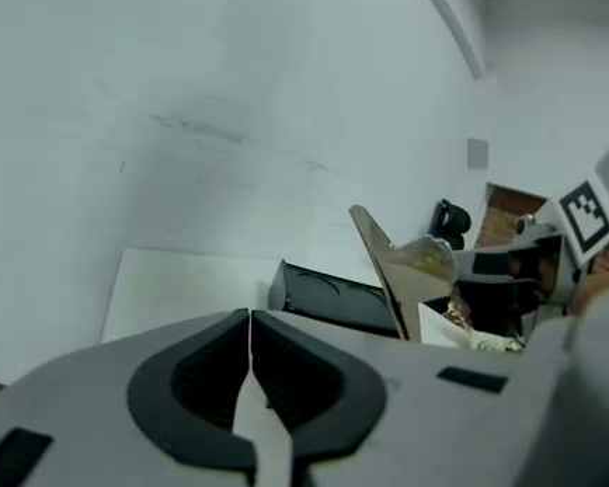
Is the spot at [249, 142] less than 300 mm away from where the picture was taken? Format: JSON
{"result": false}
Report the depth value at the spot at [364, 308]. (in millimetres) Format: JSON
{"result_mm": 378}
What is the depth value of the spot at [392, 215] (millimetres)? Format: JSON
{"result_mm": 893}
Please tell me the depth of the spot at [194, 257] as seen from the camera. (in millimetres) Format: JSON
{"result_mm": 440}
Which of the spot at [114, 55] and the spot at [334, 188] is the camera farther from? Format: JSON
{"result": "spot at [334, 188]"}
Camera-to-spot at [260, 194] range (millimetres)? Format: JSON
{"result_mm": 497}
